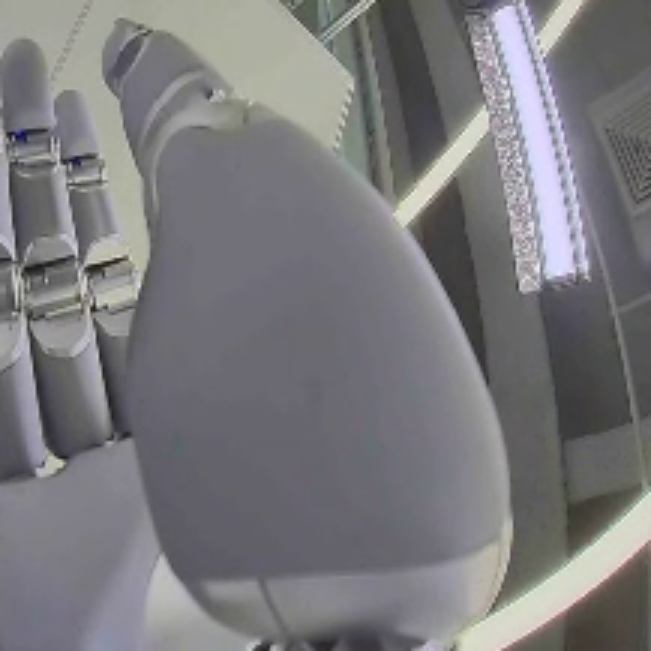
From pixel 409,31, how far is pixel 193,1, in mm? Roughly 2120 millimetres.
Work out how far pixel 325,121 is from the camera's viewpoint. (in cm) Its depth is about 149.6 centimetres.
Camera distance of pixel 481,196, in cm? 233.0 centimetres from the camera.
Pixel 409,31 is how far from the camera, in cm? Pixel 409,31 sits about 270.3 centimetres away.
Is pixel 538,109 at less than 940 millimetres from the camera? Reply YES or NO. YES
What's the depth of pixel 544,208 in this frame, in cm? Its depth is about 59.4 centimetres.
